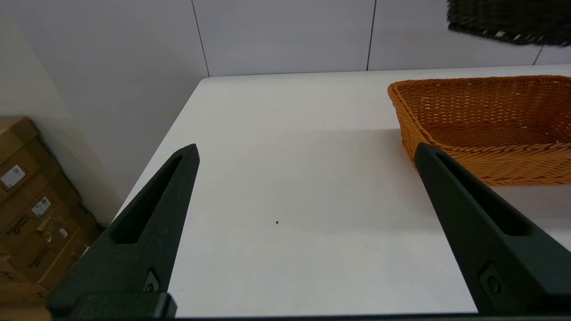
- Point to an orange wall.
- I'd need a view that shows the orange wall, and this one doesn't.
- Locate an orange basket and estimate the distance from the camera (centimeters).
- (486, 125), 48.5 centimetres
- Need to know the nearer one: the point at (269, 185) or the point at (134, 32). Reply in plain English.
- The point at (269, 185) is closer.
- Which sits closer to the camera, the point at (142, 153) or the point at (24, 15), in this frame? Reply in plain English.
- The point at (24, 15), by the look of it.
